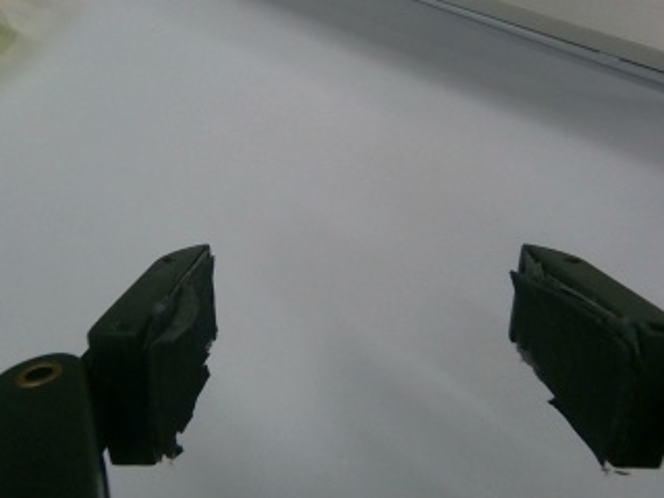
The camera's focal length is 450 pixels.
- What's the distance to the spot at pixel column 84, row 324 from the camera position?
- 202 millimetres.
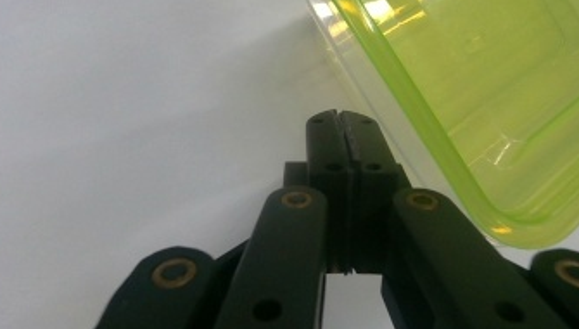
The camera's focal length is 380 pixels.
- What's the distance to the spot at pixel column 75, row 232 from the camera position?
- 117 millimetres.
